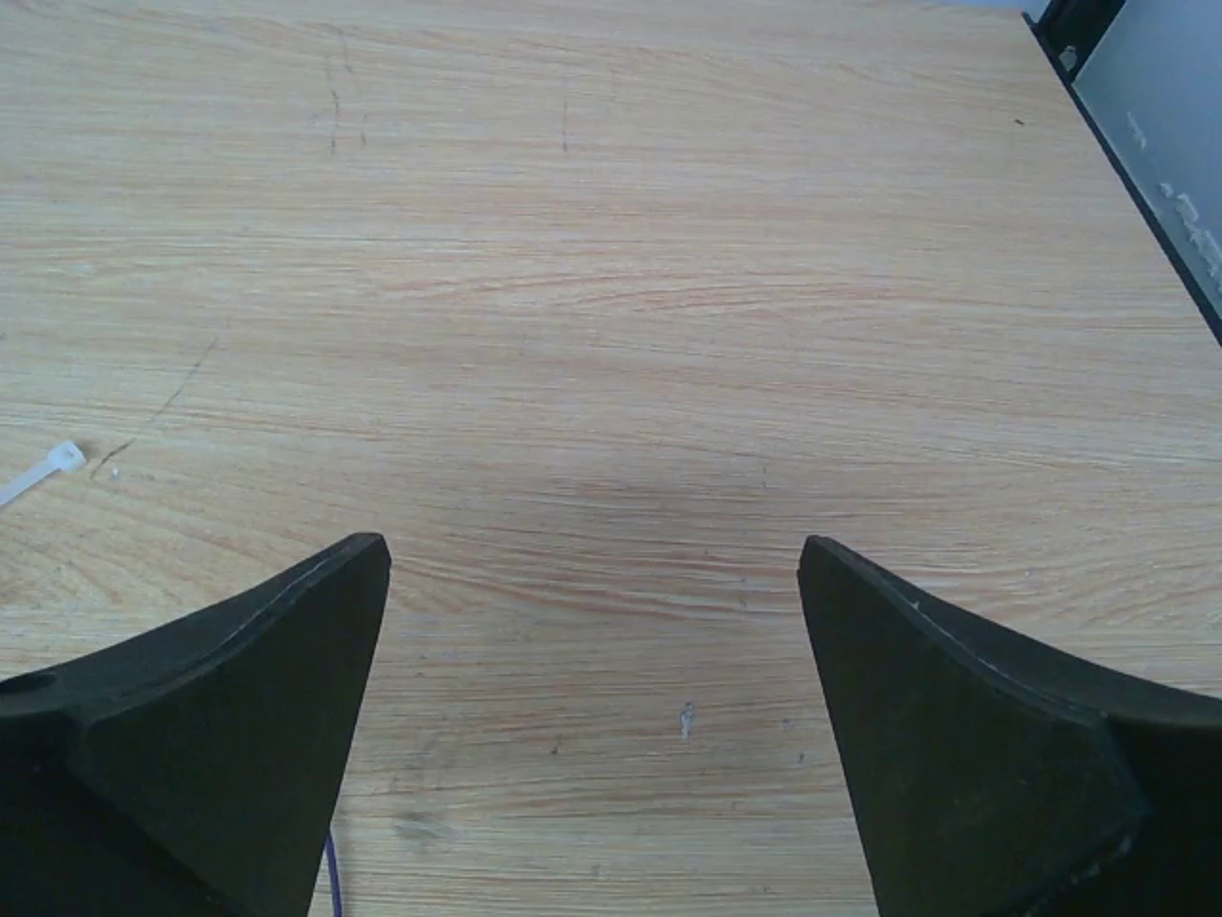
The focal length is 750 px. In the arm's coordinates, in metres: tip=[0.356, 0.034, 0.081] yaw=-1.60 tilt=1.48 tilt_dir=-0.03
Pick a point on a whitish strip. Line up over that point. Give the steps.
Whitish strip: at (41, 469)
Spot straight below the gripper: (560, 662)
Gap right in the picture: about -0.162 m
Gap up in the picture: about 0.057 m
Picture right, in the arm's axes = (cos(yaw), sin(yaw)) = (cos(-1.60), sin(-1.60)) = (-0.029, -1.000)
Picture up, in the arm's axes = (-sin(yaw), cos(yaw)) = (1.000, -0.029)
Move = gap right * picture right + gap up * picture up = -0.162 * (-0.029, -1.000) + 0.057 * (1.000, -0.029) = (0.062, 0.160) m
New position = tip + move = (0.356, 0.034) + (0.062, 0.160) = (0.418, 0.194) m
Distance to move = sqrt(0.062^2 + 0.160^2) = 0.172 m
Already lined up (within 0.02 m)? 0.172 >= 0.02, so no
